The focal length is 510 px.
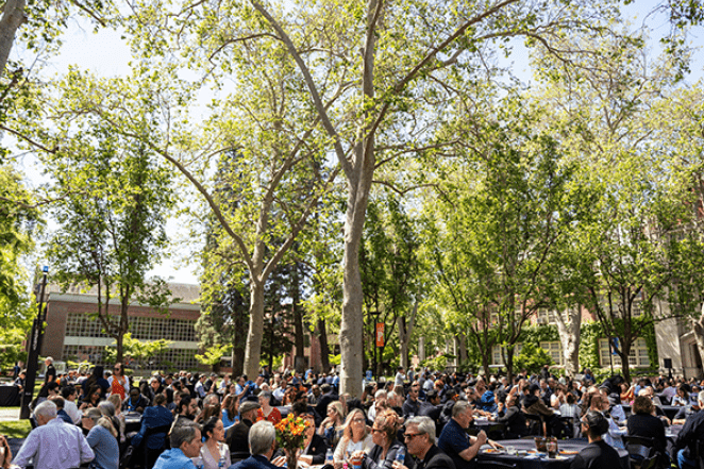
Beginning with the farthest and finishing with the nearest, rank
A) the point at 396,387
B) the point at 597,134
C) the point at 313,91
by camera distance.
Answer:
the point at 597,134 > the point at 313,91 > the point at 396,387

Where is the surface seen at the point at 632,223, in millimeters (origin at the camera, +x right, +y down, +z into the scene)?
(13530, -506, 25308)

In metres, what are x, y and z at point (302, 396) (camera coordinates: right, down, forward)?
(-1.18, 3.85, 12.12)

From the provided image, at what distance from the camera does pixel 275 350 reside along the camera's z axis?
41411mm

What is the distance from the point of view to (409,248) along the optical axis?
2487cm

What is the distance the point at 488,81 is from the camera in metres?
14.8

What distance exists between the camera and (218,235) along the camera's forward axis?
74.9ft

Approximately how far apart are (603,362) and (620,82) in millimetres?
34237

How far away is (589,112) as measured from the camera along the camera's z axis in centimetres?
3210

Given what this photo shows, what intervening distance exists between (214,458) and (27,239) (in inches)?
1018

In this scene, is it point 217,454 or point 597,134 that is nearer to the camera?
point 217,454

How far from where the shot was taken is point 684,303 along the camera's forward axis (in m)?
25.7

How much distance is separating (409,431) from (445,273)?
65.5 ft

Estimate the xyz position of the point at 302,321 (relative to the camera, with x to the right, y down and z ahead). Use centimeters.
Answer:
(-418, 735, 4295)

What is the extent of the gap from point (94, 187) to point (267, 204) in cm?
674

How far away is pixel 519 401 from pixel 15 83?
14.8 m

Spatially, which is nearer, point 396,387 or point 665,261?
point 396,387

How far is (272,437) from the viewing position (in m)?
4.42

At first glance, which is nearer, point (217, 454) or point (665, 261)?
point (217, 454)

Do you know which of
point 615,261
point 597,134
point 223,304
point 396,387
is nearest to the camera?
point 396,387

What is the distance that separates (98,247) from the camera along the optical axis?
2661 centimetres

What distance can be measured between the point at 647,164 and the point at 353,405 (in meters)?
24.8

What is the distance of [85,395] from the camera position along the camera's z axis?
1365 cm
